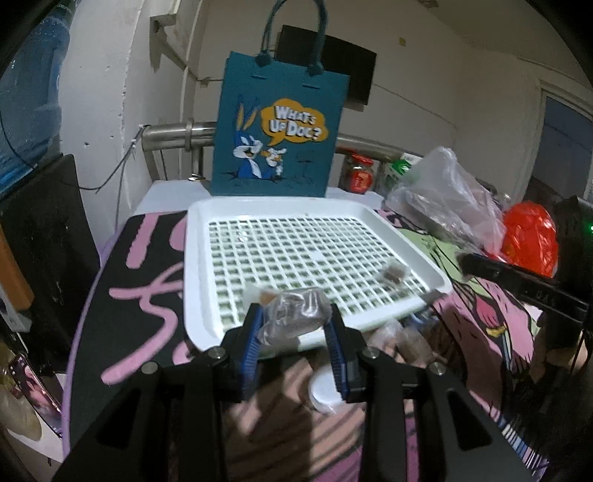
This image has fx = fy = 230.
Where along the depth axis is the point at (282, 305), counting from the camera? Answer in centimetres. In this image, the depth of the point at (282, 305) is roughly 11.0 cm.
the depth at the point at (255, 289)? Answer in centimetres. Measured from the camera, the point at (255, 289) is 22.5 cm away.
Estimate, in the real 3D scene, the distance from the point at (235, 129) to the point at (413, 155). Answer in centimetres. The direct distance between the point at (235, 129) and the point at (413, 155) works out to 53.3 cm.
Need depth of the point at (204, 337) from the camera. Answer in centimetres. The distance between the lens and the point at (204, 337) is 14.8 cm.
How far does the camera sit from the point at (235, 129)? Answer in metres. Along the camera's viewing axis, the point at (235, 129) is 0.388 m out.
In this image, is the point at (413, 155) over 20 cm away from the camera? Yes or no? yes
